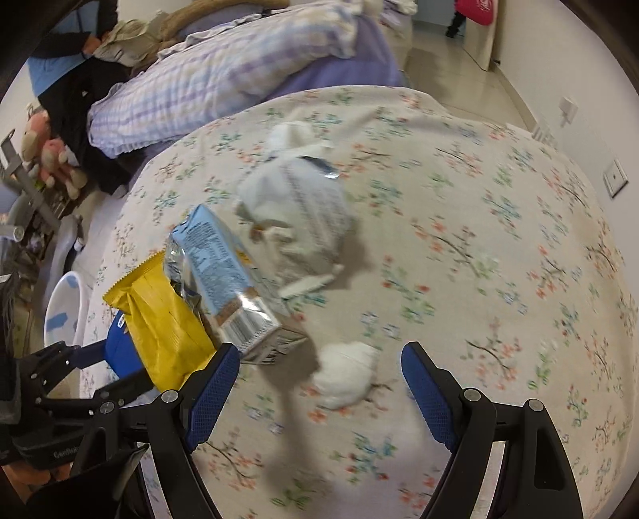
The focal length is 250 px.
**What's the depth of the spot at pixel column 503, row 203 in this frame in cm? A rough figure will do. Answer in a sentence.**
It's 19 centimetres away.

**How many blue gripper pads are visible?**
Two

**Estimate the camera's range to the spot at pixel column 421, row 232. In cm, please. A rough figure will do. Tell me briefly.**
19 centimetres.

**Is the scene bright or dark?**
Bright

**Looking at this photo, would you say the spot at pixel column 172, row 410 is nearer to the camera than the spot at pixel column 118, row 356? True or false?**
true

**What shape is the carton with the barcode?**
A rectangular box

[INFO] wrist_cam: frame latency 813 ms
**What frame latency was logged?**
The logged frame latency was 813 ms.

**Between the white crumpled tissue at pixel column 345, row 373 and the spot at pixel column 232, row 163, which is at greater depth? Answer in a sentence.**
It would be the spot at pixel column 232, row 163.

